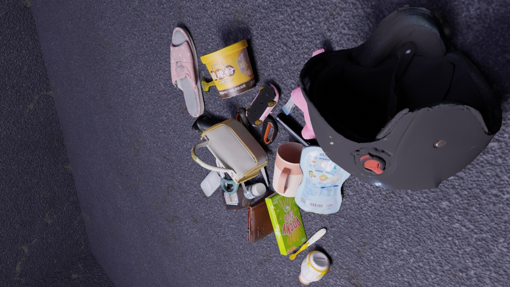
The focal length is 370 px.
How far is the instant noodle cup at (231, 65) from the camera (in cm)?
89.7
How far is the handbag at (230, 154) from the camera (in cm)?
92.4
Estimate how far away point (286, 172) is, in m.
0.816
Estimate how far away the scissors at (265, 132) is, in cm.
98.7
